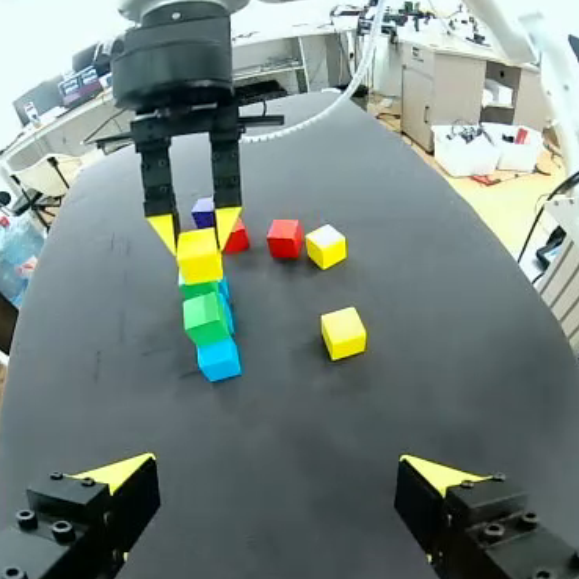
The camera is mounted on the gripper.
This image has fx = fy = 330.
### What would you say the width of the green cube at 206,325 is?
Looks like 1.3 inches.

### For a two-finger grasp, how wide is the yellow cube at 342,328?
It's about 1.3 inches across.

### What is the distance between the camera and the yellow cube at 342,328?
Somewhere near 10.6 inches.

